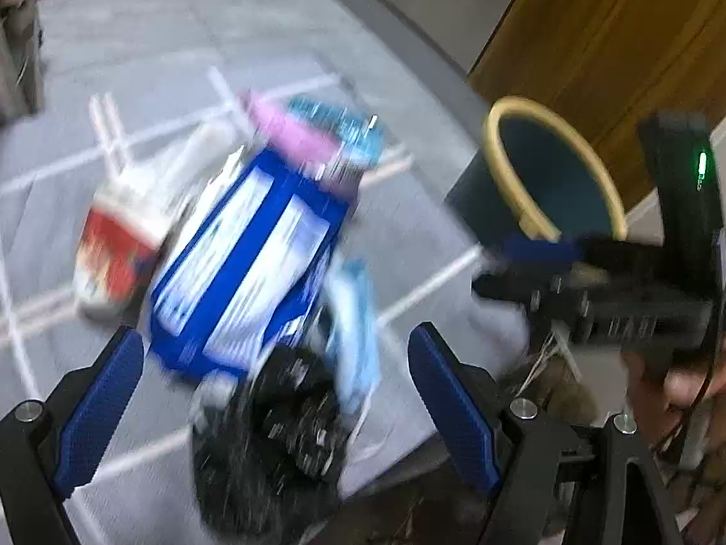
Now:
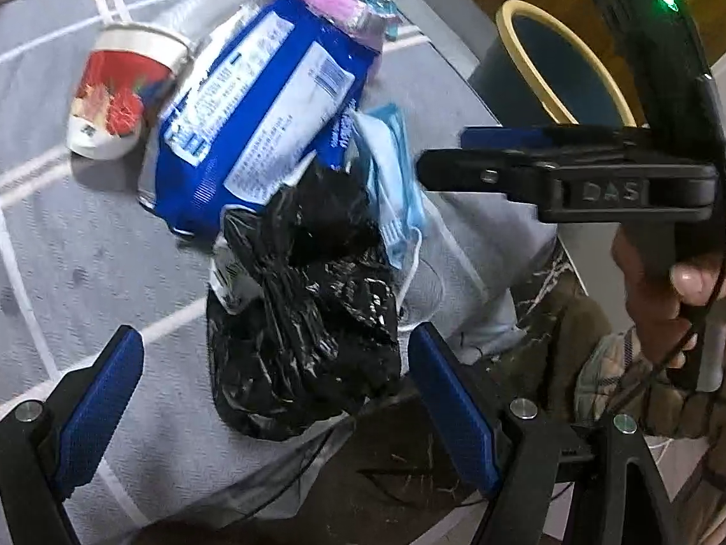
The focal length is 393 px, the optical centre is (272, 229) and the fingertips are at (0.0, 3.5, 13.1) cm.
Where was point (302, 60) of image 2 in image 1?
[277, 223]
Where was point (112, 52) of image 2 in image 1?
[108, 217]
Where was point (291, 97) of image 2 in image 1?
[265, 263]
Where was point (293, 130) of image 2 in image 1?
[266, 293]
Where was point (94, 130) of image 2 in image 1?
[96, 287]
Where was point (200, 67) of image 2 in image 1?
[186, 236]
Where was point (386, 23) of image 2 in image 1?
[363, 165]
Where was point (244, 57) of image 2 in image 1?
[225, 223]
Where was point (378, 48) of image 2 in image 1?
[354, 194]
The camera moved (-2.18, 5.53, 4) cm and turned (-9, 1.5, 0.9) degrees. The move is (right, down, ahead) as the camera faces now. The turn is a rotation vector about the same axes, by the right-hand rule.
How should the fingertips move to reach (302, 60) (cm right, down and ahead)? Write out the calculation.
In image 1: (277, 223)
Lens distortion: too large to triangulate
Depth by eye ≈ 21.9 cm
Right of the camera ≈ 1.8 cm
Down from the camera ≈ -10.1 cm
Offset = (right, down, depth) − fingertips = (1.8, -10.1, 21.9) − (0.0, 3.5, 13.1) = (1.8, -13.6, 8.8) cm
Would the fingertips close on that exact spot? no
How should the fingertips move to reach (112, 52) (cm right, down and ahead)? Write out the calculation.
In image 1: (108, 217)
Lens distortion: too large to triangulate
Depth by eye ≈ 19.2 cm
Right of the camera ≈ -9.0 cm
Down from the camera ≈ -10.0 cm
Offset = (right, down, depth) − fingertips = (-9.0, -10.0, 19.2) − (0.0, 3.5, 13.1) = (-9.0, -13.5, 6.1) cm
Would the fingertips close on that exact spot? no
